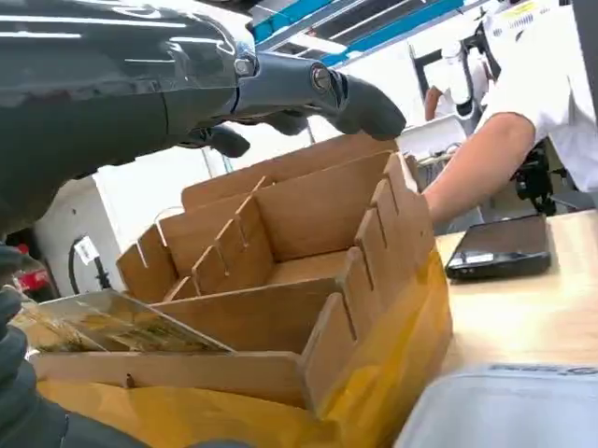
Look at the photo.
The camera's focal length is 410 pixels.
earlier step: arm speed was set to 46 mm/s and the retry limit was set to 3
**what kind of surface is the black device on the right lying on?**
it's lying on a light wood-coloured tabletop.

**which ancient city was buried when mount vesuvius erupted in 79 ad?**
pompeii was buried by the eruption, along with nearby towns like herculaneum.

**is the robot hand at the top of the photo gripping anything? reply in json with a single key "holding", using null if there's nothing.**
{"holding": null}

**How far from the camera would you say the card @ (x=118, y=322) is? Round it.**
15 cm.

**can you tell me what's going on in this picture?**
a dark robot hand reaches over a slotted wooden box with dividers, with a glossy panel at the left and a person's arm behind the box.

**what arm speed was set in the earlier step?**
46 mm/s

